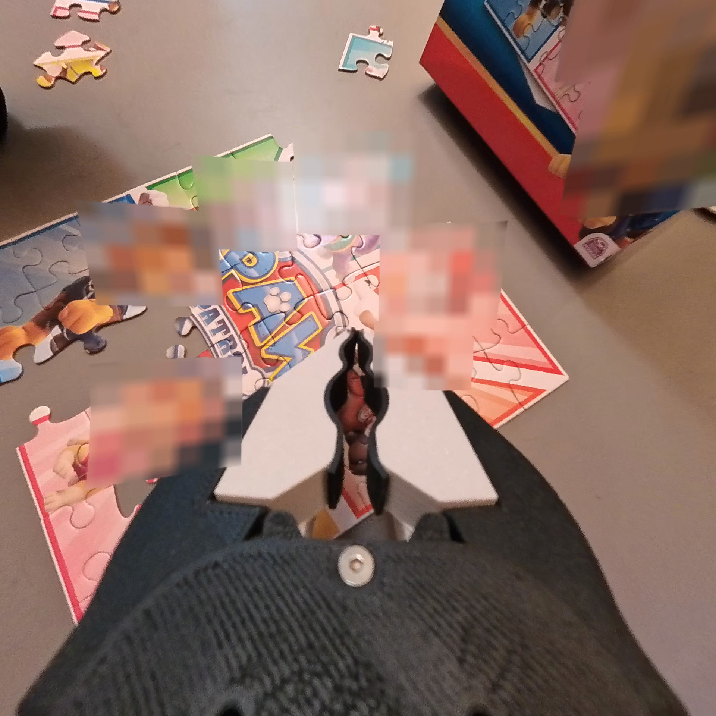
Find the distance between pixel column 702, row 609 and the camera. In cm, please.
roughly 14.4 cm
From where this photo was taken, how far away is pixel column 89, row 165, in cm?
roughly 18.8 cm
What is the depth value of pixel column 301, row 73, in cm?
roughly 21.5 cm
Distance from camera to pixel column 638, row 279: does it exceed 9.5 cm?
yep
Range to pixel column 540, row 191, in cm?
roughly 17.6 cm
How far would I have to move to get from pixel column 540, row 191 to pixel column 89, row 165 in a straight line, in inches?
roughly 10.9 in
